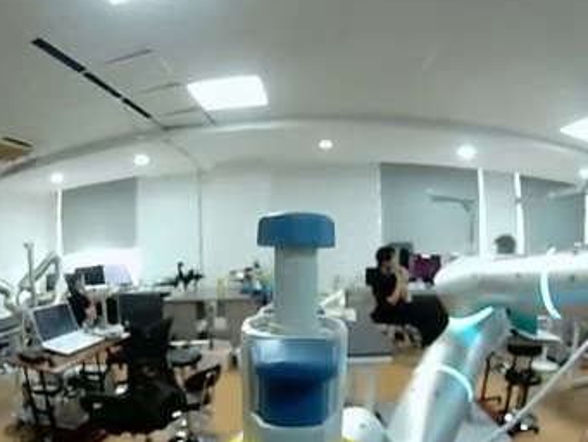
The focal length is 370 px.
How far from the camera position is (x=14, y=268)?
172.20 inches

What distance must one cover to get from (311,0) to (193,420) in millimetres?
2817

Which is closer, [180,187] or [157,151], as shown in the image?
[157,151]

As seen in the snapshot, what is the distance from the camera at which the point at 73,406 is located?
199.4 centimetres

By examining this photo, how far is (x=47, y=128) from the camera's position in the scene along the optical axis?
3.04 meters

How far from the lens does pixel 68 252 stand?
212.87 inches

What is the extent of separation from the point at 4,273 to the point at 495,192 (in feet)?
25.09

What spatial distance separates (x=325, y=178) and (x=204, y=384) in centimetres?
392.5

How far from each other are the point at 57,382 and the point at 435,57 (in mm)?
3672

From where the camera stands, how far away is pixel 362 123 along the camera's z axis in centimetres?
372.7

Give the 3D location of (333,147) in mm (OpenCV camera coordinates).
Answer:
(504, -960, 4671)

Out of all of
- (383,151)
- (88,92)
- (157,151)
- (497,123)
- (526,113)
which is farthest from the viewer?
(383,151)

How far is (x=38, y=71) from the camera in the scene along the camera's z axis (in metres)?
1.98

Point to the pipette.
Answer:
[292, 396]

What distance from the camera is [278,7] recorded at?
73.22 inches

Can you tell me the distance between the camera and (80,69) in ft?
7.08

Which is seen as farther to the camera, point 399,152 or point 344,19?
point 399,152

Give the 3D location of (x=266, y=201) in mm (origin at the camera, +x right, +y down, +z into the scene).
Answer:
(-395, -293, 5339)
